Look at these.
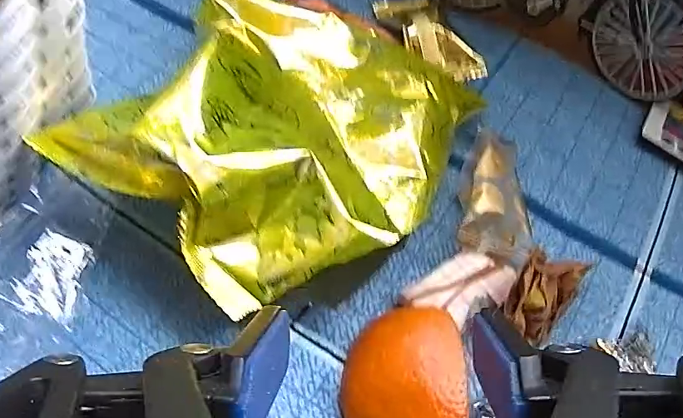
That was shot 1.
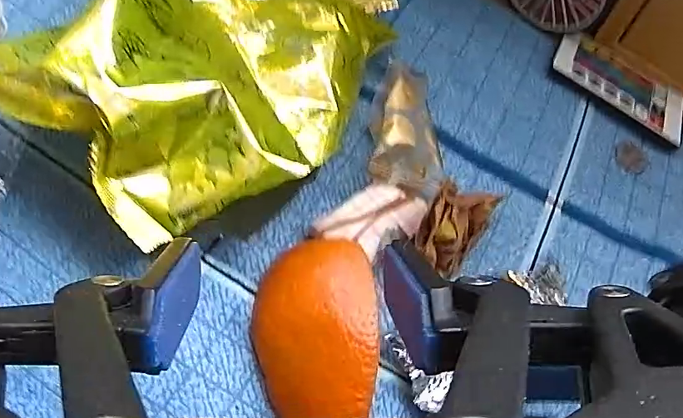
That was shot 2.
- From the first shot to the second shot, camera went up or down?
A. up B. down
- B
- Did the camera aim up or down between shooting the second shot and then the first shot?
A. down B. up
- B
